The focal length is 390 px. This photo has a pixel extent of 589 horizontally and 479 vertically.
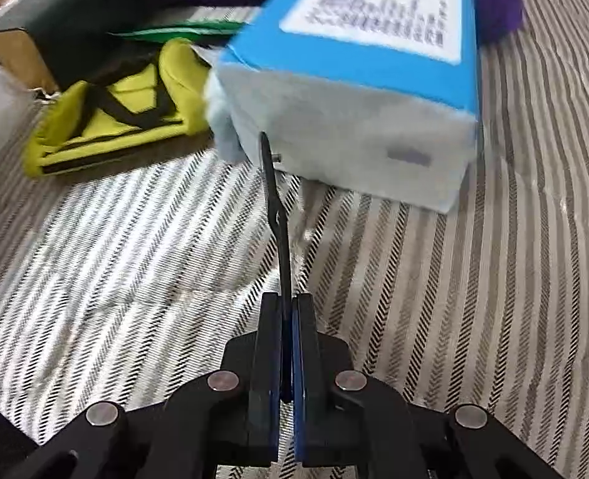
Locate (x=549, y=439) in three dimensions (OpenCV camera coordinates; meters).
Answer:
(0.093, 0.076, 0.105)

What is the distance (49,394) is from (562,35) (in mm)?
388

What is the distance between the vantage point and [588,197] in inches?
5.84

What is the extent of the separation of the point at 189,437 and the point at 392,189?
11.4cm

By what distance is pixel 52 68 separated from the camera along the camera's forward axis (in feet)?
0.62

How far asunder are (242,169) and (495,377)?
136mm

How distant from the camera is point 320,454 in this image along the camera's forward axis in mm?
68

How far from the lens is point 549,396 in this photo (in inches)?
4.44

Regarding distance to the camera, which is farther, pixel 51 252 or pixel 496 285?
pixel 51 252

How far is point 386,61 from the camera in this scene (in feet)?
0.36

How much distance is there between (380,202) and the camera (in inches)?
6.15

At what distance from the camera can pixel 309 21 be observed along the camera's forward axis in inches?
4.86

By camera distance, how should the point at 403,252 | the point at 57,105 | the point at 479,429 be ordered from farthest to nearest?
the point at 57,105 → the point at 403,252 → the point at 479,429

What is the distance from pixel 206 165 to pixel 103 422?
132mm

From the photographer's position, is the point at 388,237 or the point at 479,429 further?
the point at 388,237

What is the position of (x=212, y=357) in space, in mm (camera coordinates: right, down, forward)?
(-29, 43, 133)

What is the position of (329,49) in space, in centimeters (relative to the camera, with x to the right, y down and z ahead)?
(1.2, -6.2, 11.5)

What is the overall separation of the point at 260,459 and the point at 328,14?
14.0 centimetres

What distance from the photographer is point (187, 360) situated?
5.24 inches

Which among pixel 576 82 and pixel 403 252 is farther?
pixel 576 82

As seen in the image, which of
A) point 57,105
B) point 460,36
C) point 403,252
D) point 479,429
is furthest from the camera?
point 57,105

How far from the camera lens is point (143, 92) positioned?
0.19 metres

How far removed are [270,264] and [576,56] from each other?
261 mm
